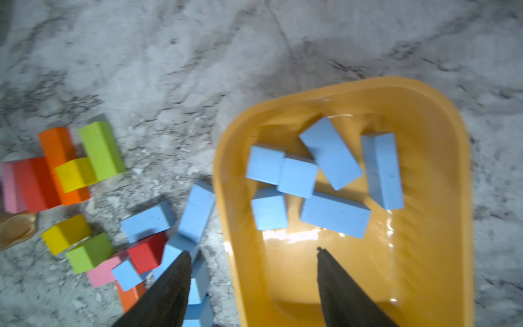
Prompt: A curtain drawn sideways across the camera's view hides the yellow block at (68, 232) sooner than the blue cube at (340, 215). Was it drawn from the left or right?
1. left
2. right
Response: 1

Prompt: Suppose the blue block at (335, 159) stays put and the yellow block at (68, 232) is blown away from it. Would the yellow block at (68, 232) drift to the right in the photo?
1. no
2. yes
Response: 1

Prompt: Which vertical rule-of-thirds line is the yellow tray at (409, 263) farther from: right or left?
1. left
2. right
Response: 1

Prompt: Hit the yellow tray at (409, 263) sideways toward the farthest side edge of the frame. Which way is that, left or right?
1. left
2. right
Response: 1

